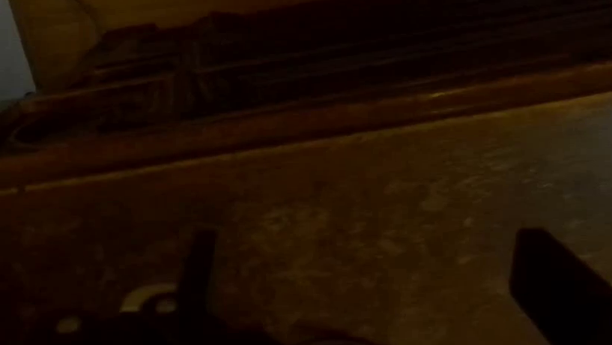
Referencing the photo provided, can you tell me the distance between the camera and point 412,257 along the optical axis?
0.290 meters

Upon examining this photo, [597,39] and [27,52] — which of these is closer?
[597,39]

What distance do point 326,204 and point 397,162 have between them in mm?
40

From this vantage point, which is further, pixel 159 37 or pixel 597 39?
pixel 159 37

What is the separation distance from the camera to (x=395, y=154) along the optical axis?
0.268 metres

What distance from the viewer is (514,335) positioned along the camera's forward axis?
12.40 inches

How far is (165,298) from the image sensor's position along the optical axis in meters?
0.114

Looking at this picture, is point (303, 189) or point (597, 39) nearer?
point (303, 189)

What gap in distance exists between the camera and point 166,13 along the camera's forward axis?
1.062 metres

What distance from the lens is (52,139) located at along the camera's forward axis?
350 millimetres

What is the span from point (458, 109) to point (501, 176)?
40 mm

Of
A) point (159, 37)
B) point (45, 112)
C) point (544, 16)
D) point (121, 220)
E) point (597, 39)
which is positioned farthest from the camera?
point (159, 37)

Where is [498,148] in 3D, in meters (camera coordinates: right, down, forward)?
(0.092, -0.012, 0.272)

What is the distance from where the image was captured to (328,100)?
0.322 m

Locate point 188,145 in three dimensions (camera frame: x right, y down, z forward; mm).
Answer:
(-58, -13, 265)

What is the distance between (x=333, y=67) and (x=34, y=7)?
834 millimetres

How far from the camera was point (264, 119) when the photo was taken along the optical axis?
271 millimetres

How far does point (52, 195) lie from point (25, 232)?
25 mm

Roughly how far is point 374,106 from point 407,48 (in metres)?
0.203

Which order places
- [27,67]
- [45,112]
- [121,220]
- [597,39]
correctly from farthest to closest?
[27,67]
[45,112]
[597,39]
[121,220]

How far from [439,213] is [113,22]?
37.04 inches

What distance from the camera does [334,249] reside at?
28.3 centimetres

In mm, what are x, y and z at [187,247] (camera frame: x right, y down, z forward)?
(-60, 38, 275)
